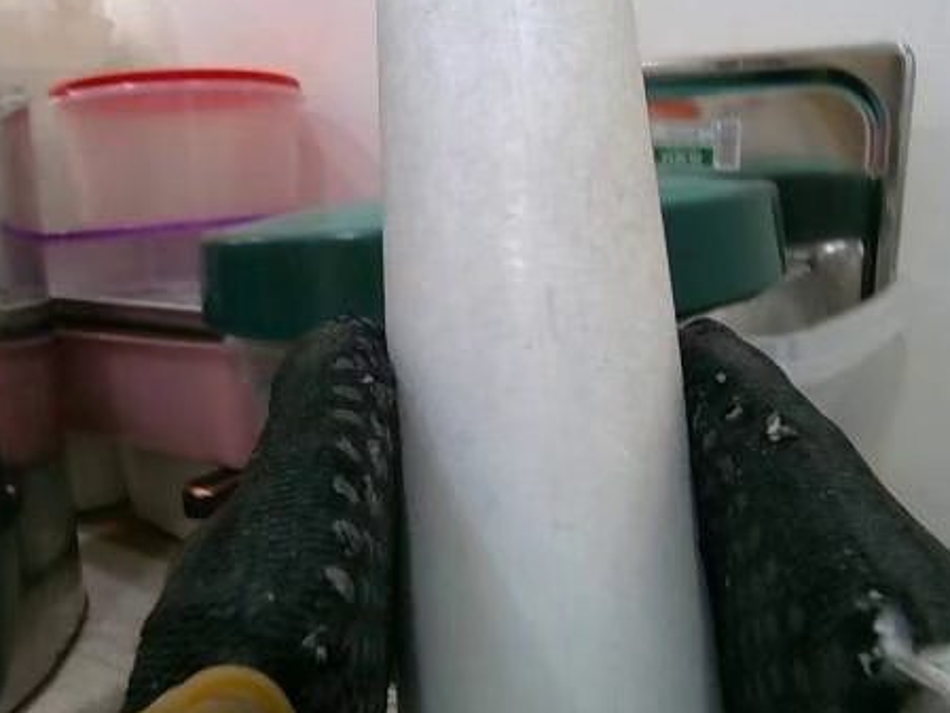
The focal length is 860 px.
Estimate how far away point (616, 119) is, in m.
0.087
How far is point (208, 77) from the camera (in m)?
0.681
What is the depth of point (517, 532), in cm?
7.4
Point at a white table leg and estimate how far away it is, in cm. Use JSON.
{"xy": [530, 231], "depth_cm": 8.2}
